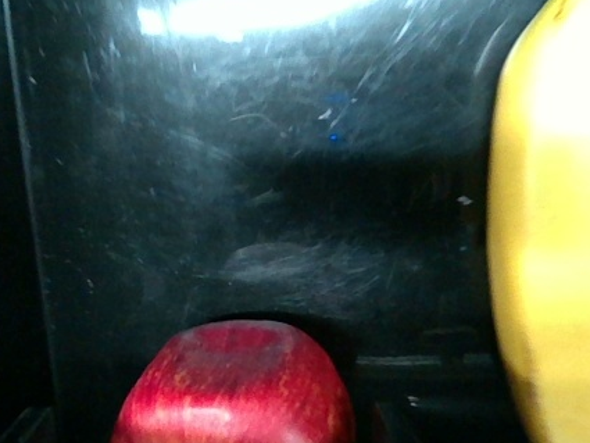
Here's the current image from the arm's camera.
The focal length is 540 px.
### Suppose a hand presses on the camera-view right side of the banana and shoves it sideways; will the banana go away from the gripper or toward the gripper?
toward the gripper

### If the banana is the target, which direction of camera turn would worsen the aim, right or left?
left

